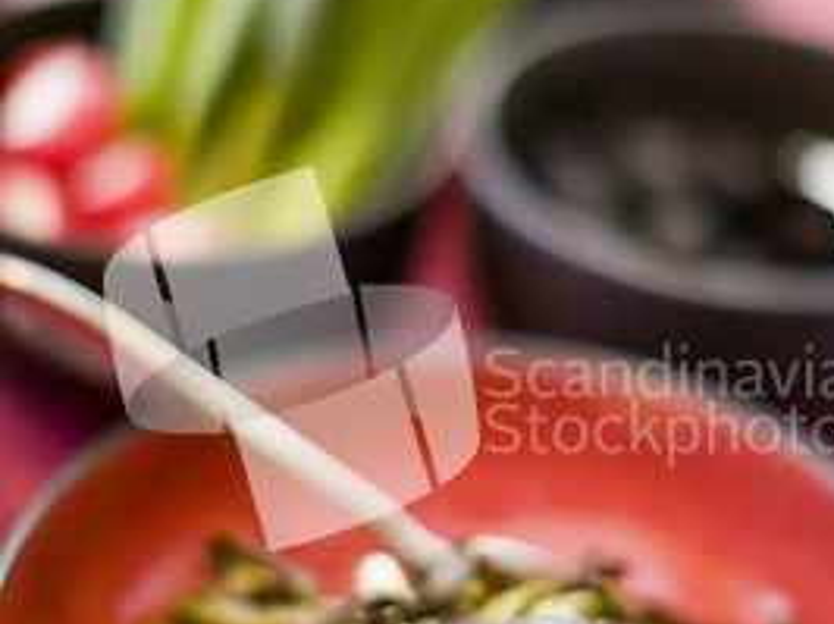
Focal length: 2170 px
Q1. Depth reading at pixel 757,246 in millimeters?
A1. 587

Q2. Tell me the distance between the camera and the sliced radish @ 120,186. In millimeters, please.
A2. 572

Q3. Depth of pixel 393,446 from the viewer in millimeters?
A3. 510

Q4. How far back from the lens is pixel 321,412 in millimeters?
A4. 502

